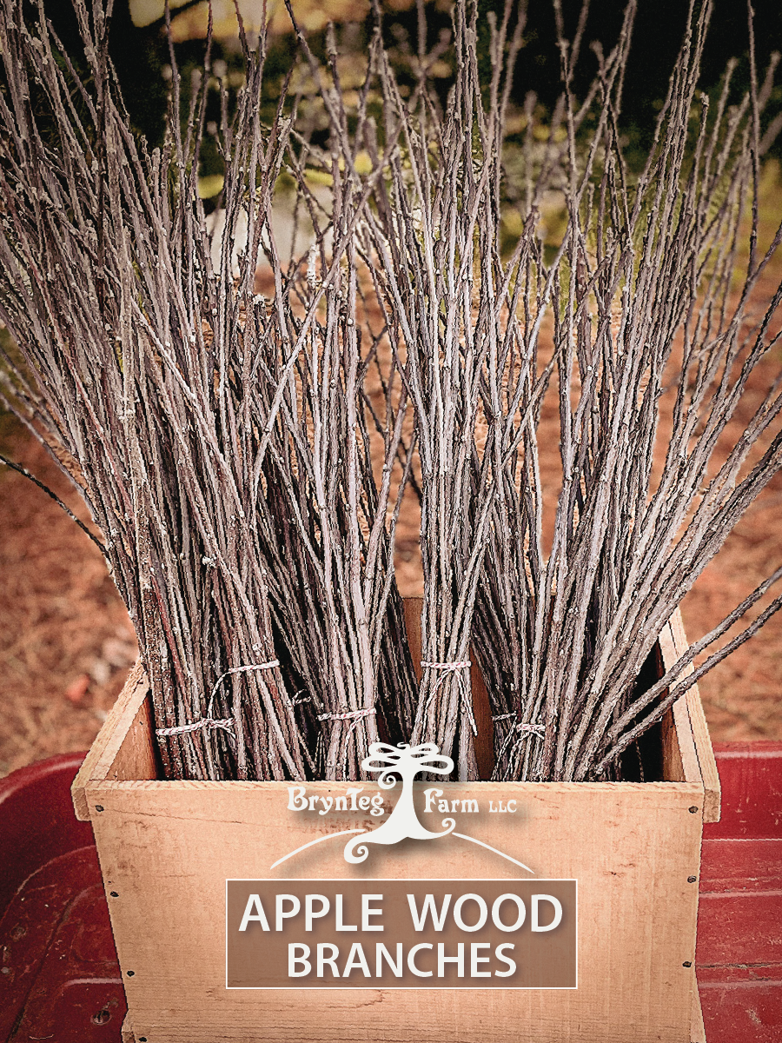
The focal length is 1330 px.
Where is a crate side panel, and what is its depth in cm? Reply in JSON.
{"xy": [115, 740], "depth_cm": 75.4}
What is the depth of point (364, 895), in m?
0.733
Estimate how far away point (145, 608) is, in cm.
76.1
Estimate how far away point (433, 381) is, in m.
0.726
